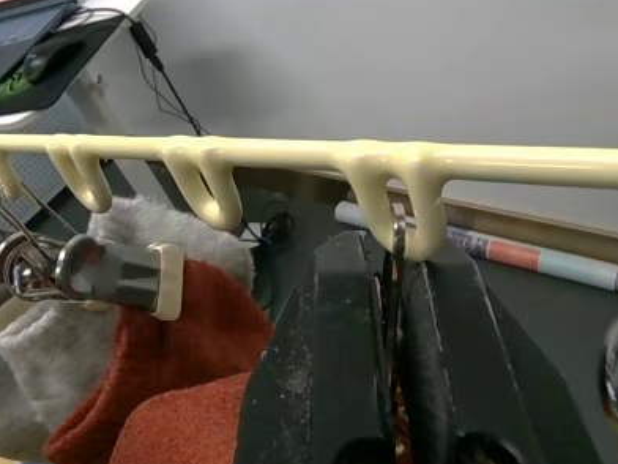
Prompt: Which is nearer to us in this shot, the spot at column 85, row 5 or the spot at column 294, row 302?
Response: the spot at column 294, row 302

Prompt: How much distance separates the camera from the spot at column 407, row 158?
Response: around 80 mm

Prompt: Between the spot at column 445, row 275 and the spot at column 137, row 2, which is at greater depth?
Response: the spot at column 137, row 2

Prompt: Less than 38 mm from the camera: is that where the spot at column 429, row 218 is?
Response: no

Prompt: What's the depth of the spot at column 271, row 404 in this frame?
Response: around 65 mm

